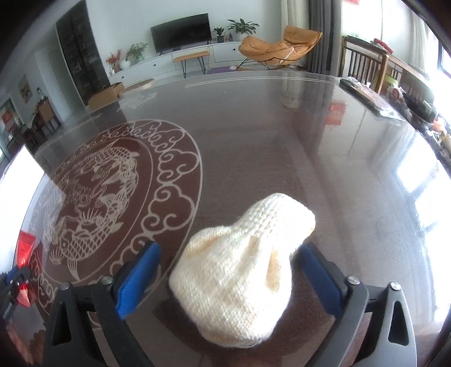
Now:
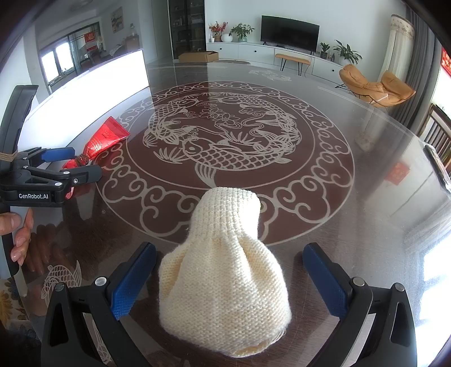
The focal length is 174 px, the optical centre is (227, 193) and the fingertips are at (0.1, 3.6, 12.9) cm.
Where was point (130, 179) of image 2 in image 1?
[45, 285]
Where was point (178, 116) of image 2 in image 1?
[56, 209]
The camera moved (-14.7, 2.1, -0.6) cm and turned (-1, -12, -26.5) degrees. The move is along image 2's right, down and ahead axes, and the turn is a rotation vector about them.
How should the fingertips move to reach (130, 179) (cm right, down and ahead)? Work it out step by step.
Match in image 1: (45, 285)
Lens distortion: too large to triangulate
Estimated depth ≈ 16.9 cm
Right of the camera ≈ -10.6 cm
Down from the camera ≈ -1.6 cm
Offset = (right, down, depth) − fingertips = (-10.6, -1.6, 16.9) − (0.1, 3.6, 12.9) = (-10.7, -5.2, 4.0) cm
Between the fingers? no
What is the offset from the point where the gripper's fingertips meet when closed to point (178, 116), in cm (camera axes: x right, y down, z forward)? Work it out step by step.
Match in image 1: (56, 209)
Lens distortion: too large to triangulate
Estimated depth ≈ 24.4 cm
Right of the camera ≈ -7.7 cm
Down from the camera ≈ -12.0 cm
Offset = (right, down, depth) − fingertips = (-7.7, -12.0, 24.4) − (0.1, 3.6, 12.9) = (-7.8, -15.6, 11.5) cm
Between the fingers? no
